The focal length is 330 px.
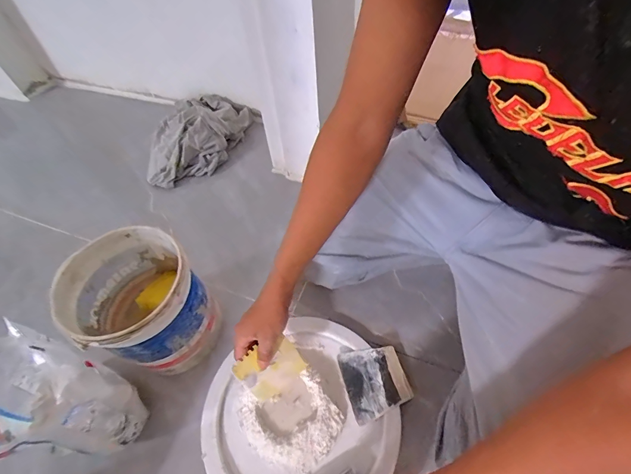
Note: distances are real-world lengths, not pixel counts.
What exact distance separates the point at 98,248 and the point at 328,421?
1.443ft

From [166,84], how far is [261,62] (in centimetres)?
31.3

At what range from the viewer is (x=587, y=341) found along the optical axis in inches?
13.95

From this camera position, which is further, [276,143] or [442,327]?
[276,143]

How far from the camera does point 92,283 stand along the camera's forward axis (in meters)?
0.53

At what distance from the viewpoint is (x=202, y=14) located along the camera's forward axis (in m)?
0.64

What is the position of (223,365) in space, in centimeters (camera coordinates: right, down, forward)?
(-15.7, 21.9, 56.7)

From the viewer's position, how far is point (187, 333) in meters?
0.52

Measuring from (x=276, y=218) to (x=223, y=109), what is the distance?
381 millimetres

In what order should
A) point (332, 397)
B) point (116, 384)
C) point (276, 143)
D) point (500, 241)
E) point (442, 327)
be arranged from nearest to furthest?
point (500, 241), point (116, 384), point (332, 397), point (442, 327), point (276, 143)

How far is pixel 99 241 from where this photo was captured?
1.655 ft

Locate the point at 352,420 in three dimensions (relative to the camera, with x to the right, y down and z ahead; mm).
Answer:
(57, 283, 514)

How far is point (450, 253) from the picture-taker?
453 millimetres

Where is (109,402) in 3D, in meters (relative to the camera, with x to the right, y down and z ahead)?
(-0.288, 0.232, 0.467)

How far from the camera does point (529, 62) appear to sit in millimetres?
232

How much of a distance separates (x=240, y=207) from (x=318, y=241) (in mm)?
438

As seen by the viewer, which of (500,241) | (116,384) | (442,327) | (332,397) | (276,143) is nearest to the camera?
(500,241)

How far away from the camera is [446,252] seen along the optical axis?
45.9cm

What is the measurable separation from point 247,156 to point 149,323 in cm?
58.4

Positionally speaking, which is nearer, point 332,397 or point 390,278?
point 332,397

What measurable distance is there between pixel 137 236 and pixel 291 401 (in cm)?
35.8

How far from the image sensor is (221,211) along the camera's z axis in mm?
824

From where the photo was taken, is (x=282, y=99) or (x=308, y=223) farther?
(x=282, y=99)
